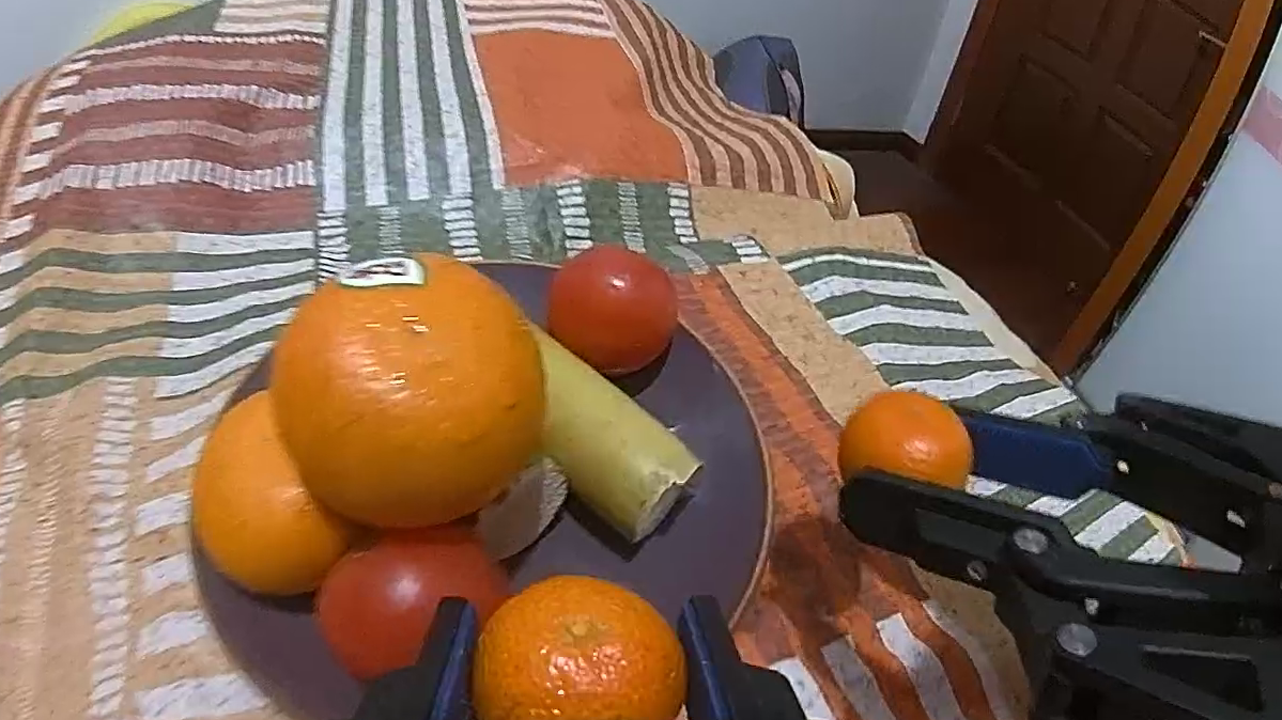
> What's the minimum gripper opening that fits around the large orange at x=405, y=374, in millimeters? Leave out the unit.
61
> Which is more close to camera, the large orange at x=405, y=374 or the dark plate?
large orange
> Judging from the image, how far is the tomato at x=613, y=301 from the dark plate at x=708, y=548, in millimeters? Leave out the unit.
86
> how far away is the striped patchwork quilt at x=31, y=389 from the camera in this shot
I need it in millimeters. Leave out the unit.
216
